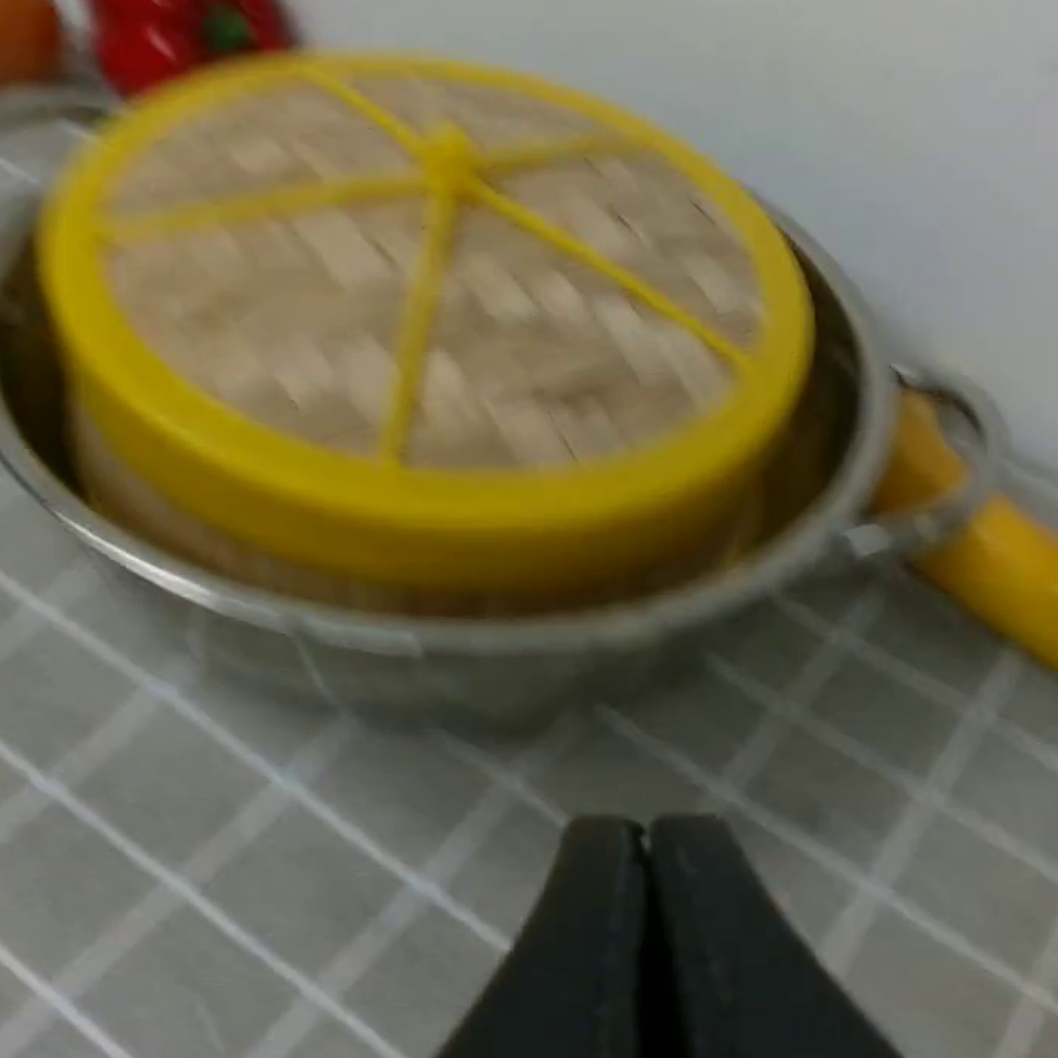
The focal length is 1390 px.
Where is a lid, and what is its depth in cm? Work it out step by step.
Location: (428, 302)
Opposite edges: (43, 251), (797, 393)
Apparent size = sqrt((797 - 43)**2 + (393 - 251)**2) = 767 px
True size ~ 21.8 cm
Depth = focal length * true size / apparent size = 1390 * 21.8 / 767 = 39.5 cm
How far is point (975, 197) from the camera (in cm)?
50.2
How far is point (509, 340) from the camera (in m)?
0.391
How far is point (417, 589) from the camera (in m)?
0.350
